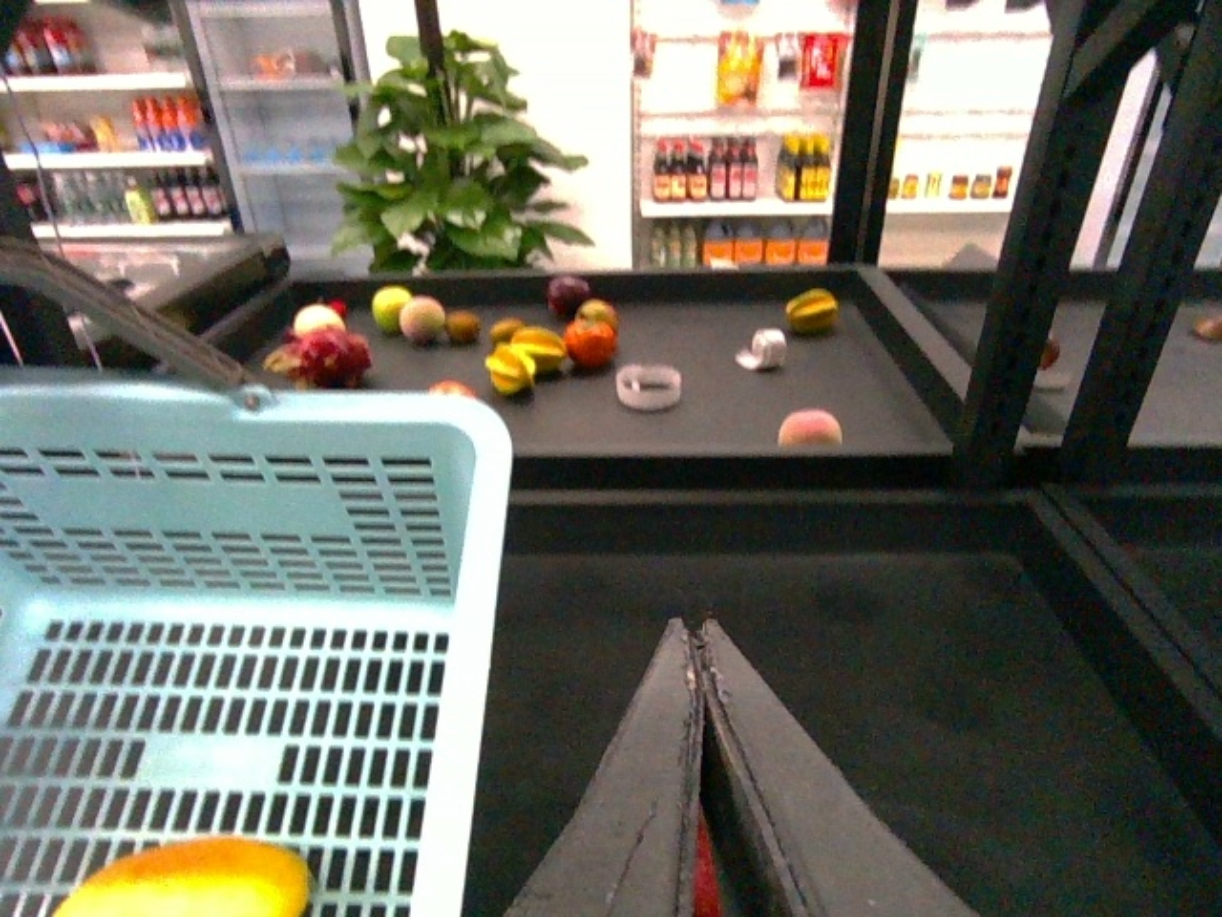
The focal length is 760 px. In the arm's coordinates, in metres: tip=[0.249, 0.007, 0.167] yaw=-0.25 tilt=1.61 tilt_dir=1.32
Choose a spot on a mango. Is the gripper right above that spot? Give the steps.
Mango: pixel (191, 877)
Spot straight below the gripper: below the picture
Offset right in the picture ≈ -0.231 m
Offset up in the picture ≈ 0.163 m
Picture right, in the arm's axes = (cos(yaw), sin(yaw)) = (cos(-0.25), sin(-0.25)) = (0.969, -0.247)
Picture up, in the arm's axes = (-sin(yaw), cos(yaw)) = (0.247, 0.969)
Move = offset right × picture right + offset up × picture up = -0.231 × (0.969, -0.247) + 0.163 × (0.247, 0.969) = (-0.184, 0.215) m
Goal = tip + move = (0.249, 0.007) + (-0.184, 0.215) = (0.065, 0.222) m
Length of the move = √((-0.184)² + 0.215²) = 0.283 m
Lined up (within 0.02 m)? 0.283 ≥ 0.02, so no
